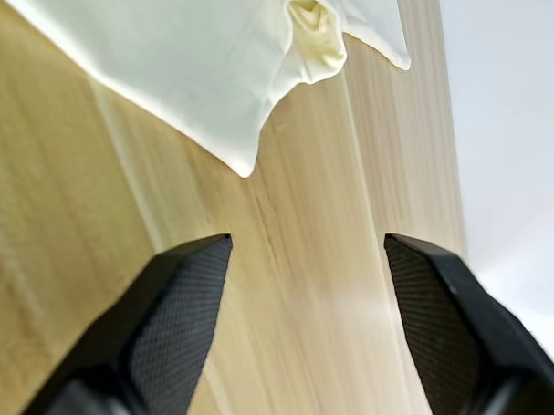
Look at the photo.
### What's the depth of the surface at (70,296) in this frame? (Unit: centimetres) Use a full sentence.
The surface at (70,296) lies at roughly 8.7 cm from the camera.

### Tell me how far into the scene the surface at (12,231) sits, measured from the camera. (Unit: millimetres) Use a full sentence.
The distance from the camera to the surface at (12,231) is 79 mm.

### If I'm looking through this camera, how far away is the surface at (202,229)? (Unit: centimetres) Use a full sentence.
From the viewpoint of this photo, the surface at (202,229) is 11.9 cm away.

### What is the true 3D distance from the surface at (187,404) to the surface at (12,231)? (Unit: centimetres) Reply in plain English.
Straight-line distance, the surface at (187,404) to the surface at (12,231): 6.9 cm.

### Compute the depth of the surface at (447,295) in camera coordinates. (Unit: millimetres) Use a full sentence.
From the lens, the surface at (447,295) is about 60 mm away.

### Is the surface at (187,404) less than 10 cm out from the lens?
yes

